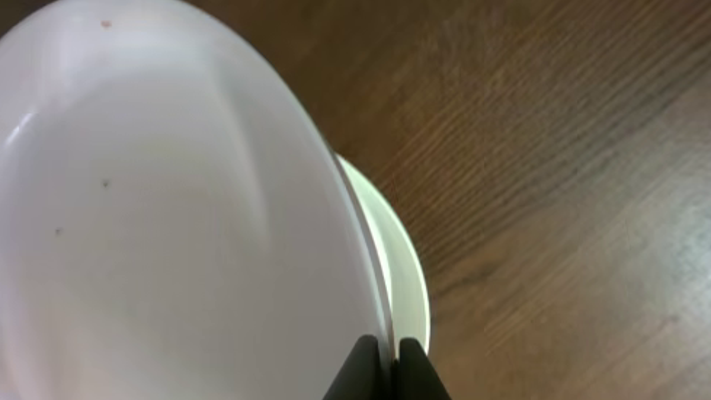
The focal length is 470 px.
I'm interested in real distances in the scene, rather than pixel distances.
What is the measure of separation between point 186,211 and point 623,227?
0.190 metres

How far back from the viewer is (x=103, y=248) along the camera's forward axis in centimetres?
14.0

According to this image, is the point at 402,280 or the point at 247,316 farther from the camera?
the point at 402,280

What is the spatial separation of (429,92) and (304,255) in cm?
13.1

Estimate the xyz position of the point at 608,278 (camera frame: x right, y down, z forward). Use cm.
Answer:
(12.1, 3.7, 21.7)

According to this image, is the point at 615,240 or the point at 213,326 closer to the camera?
the point at 213,326

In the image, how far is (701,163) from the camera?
0.203 m

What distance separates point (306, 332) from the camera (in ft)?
0.386

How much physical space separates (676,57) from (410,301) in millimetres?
164

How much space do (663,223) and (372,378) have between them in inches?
7.68

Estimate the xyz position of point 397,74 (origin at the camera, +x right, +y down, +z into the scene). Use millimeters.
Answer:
(20, -59, 220)

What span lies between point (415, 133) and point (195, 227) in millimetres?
125

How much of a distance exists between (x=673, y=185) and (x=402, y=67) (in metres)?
0.137

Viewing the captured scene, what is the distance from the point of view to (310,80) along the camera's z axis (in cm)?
22.7

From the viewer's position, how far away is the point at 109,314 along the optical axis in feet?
0.469

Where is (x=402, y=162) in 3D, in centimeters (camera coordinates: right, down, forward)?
(2.3, -1.8, 22.6)

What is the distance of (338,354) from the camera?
0.376ft

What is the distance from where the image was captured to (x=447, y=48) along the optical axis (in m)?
0.214

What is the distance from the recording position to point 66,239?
0.146 m

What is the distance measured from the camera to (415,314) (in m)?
0.225
